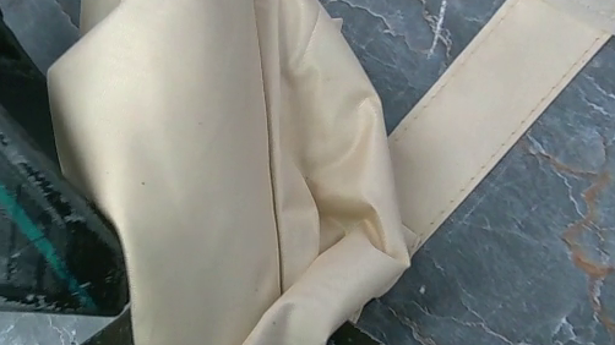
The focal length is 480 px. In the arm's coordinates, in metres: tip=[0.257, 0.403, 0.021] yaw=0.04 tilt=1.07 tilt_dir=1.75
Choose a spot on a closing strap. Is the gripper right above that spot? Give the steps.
Closing strap: at (499, 82)
Spot straight below the gripper: (233, 287)
Offset right in the image ≈ 0.084 m
Offset up in the image ≈ 0.062 m
Image right, in the arm's axes = (cos(yaw), sin(yaw)) = (cos(0.04), sin(0.04)) = (0.999, 0.040)
Image up, in the arm's axes = (-sin(yaw), cos(yaw)) = (-0.040, 0.999)
Move = offset right × image right + offset up × image up = 0.084 × (0.999, 0.040) + 0.062 × (-0.040, 0.999) = (0.081, 0.065) m
New position = tip + move = (0.257, 0.403) + (0.081, 0.065) = (0.338, 0.468) m
Length of the move = √(0.081² + 0.065²) = 0.104 m
Lined up (within 0.02 m)? 0.104 ≥ 0.02, so no
